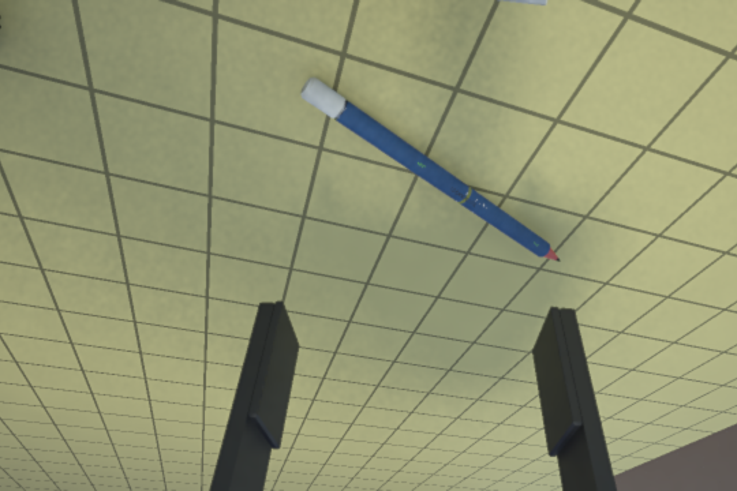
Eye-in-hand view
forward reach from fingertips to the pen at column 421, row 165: 7 centimeters
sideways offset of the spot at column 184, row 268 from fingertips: left by 11 centimeters
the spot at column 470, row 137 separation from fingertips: 8 centimeters
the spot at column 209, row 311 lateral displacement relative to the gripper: left by 11 centimeters
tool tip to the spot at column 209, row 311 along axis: 7 centimeters
